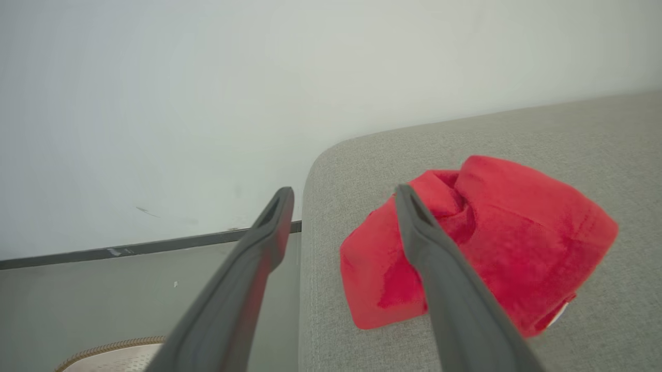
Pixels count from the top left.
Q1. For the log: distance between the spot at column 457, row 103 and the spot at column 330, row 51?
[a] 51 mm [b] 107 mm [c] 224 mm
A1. c

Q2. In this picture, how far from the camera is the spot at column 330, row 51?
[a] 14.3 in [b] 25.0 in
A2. a

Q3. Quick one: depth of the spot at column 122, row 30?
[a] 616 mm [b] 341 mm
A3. b

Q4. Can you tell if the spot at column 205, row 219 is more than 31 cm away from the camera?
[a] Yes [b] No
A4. a

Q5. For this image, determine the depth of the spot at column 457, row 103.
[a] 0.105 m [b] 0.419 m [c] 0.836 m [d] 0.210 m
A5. b

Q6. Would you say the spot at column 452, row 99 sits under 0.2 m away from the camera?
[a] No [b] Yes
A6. a

